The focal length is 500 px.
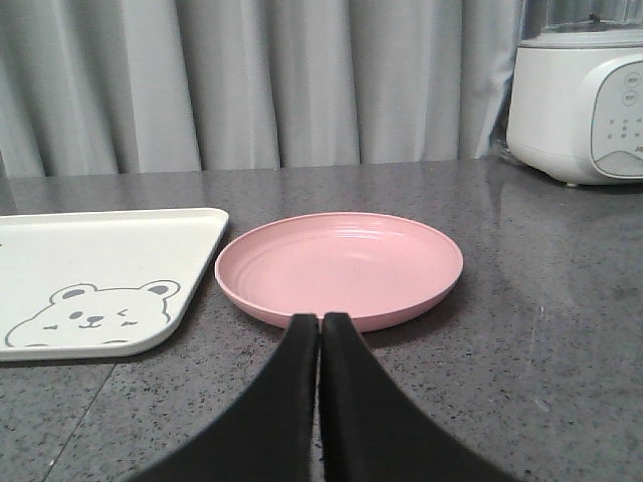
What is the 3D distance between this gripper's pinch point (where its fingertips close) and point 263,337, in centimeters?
23.9

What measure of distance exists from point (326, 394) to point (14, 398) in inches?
11.32

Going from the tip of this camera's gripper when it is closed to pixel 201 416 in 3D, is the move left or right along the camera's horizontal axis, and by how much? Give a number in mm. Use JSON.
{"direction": "left", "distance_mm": 68}

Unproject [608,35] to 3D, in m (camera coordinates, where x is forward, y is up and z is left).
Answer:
(0.566, 0.217, -0.323)

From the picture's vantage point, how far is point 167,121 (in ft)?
2.53

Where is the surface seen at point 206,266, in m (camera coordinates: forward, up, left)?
(0.435, -0.034, 0.100)

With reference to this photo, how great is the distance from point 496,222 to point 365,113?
12.95 inches

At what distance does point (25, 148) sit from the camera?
31.29 inches

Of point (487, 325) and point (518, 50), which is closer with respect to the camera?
point (487, 325)

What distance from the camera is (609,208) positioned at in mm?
559

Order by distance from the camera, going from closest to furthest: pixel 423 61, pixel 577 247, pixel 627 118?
pixel 577 247 < pixel 627 118 < pixel 423 61

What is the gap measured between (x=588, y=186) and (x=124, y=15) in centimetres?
67.2

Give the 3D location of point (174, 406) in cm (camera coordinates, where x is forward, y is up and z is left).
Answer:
(29.2, -10.4, 8.6)

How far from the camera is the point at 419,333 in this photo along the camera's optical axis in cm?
34.7

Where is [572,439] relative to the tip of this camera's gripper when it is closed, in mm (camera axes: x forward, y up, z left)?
(137, -78, -127)

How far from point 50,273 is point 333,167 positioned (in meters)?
0.45

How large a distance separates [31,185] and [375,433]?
0.83m

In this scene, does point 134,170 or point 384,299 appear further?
point 134,170

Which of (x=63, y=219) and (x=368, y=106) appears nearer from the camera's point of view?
(x=63, y=219)

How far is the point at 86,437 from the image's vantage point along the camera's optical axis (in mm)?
273

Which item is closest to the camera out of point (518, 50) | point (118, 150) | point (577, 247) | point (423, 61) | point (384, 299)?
point (384, 299)

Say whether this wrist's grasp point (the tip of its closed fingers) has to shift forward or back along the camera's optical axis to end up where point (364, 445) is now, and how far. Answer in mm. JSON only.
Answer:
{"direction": "back", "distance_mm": 54}

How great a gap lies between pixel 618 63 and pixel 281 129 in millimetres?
461

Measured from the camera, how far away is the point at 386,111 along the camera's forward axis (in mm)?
790

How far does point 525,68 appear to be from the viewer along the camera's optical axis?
0.65m

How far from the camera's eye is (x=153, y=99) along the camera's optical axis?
75.9 centimetres

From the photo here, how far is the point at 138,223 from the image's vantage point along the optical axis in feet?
1.84
